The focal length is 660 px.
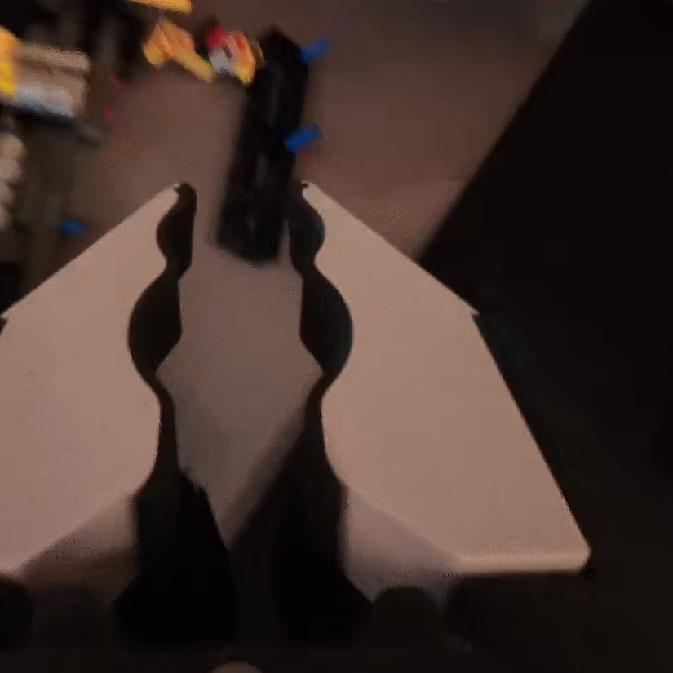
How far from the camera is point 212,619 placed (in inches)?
7.30

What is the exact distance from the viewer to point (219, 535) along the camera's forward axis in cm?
20.7

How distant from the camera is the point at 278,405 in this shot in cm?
22.6

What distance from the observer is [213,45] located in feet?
0.779

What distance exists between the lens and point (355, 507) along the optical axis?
74 mm

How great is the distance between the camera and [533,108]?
0.295 meters

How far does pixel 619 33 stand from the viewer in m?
0.329

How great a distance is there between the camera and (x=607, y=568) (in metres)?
0.071
